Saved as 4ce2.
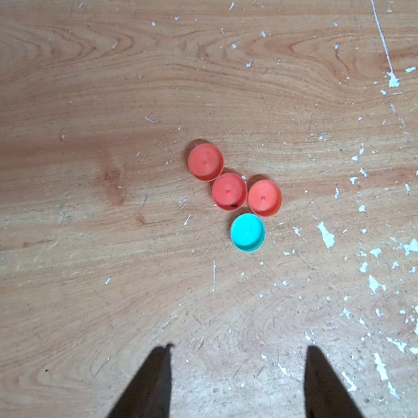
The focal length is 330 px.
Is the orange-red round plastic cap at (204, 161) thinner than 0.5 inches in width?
No.
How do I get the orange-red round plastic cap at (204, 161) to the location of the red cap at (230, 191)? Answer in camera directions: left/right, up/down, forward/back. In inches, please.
Right by 0.8 inches, down by 0.8 inches, forward by 0.1 inches.
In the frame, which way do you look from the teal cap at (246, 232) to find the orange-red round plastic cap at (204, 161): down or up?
Up.
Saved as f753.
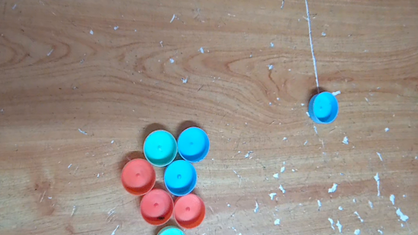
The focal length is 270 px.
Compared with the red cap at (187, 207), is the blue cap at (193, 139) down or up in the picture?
Up.
